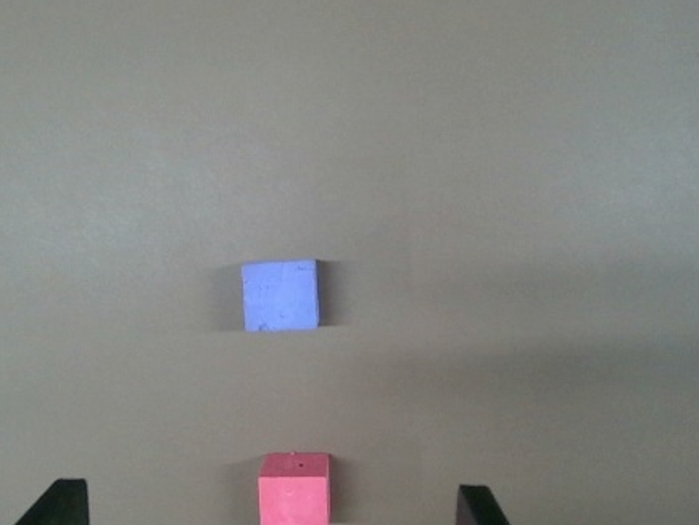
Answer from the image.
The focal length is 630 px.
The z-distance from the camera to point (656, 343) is 59.2 cm.
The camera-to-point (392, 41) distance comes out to 57.8 cm.
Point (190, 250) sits 58.4 cm from the camera.
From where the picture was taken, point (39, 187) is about 57.9 cm away.
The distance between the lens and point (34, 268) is 58.2 cm.
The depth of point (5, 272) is 58.2 cm.
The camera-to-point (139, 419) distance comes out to 59.0 cm.
